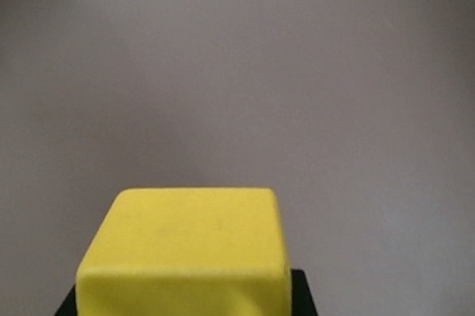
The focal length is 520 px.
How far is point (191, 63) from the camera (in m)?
0.490
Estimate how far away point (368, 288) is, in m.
0.540
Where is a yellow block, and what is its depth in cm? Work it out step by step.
Location: (185, 284)
Opposite edges: (78, 308), (289, 308)
Apparent span = 289 - 78 = 211 px
Real span ≈ 5.0 cm
Depth = focal length * real span / apparent span = 520 * 5.0 / 211 = 12.3 cm
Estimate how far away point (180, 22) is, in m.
0.484
